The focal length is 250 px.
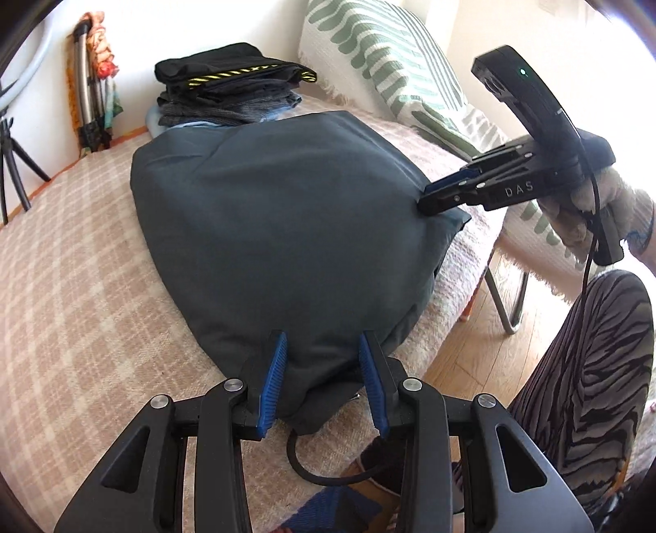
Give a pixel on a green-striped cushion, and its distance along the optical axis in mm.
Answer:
[390,62], 404 mm

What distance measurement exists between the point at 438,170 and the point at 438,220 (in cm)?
19.1

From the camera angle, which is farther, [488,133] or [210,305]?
[488,133]

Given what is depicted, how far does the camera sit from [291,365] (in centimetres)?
11.7

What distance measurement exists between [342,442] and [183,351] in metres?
0.10

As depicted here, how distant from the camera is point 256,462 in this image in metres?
0.10

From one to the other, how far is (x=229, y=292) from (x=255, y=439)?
0.09 metres

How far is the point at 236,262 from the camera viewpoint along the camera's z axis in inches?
5.52

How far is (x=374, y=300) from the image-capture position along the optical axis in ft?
0.46

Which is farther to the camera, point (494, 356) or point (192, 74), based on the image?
point (494, 356)

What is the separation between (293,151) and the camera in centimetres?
20.0

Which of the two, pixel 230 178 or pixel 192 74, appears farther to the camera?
pixel 192 74

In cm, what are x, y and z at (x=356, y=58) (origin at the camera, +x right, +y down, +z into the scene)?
(8.0, -52.2, 44.7)

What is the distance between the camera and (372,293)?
0.14 m

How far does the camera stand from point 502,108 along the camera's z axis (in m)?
0.65

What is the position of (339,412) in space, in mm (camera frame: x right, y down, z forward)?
(8, 73, 119)

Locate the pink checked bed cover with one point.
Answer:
(82, 287)

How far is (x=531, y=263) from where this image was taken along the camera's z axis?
1.292 ft

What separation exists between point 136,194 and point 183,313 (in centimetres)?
12.9
